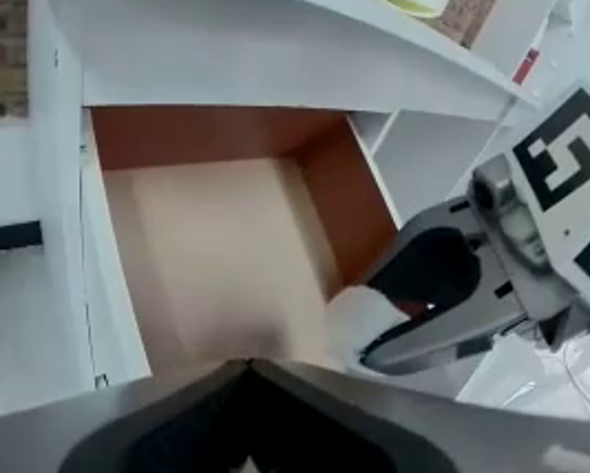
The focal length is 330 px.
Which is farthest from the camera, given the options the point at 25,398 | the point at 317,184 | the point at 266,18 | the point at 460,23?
the point at 460,23

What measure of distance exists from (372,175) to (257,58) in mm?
209

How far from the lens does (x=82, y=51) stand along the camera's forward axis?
11.9 cm

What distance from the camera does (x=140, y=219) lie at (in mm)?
278

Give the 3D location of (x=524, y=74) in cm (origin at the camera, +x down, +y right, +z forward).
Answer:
(-97.8, 148.6, 178.1)

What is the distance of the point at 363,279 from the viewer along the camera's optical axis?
0.237 m

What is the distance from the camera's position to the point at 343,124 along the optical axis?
370 mm

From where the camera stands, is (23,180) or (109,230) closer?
(109,230)

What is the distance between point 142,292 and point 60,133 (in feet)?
0.511

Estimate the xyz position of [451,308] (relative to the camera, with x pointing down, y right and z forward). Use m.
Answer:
(0.041, 0.089, 0.183)

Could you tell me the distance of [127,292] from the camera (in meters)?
0.166

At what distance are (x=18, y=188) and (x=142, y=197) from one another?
57.2cm

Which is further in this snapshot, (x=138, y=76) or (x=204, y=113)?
(x=204, y=113)

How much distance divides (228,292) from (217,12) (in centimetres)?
24.1

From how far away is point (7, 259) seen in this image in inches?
25.62

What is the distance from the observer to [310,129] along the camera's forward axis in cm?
37.1

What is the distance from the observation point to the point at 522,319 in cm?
15.9

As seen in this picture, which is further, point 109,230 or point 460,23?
point 460,23

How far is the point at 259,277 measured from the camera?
34.2 centimetres

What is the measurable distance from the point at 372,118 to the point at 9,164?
715 millimetres

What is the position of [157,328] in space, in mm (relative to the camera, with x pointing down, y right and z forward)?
(79, -112, 260)

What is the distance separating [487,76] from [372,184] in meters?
0.161

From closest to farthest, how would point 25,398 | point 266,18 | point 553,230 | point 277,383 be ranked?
point 277,383, point 553,230, point 266,18, point 25,398
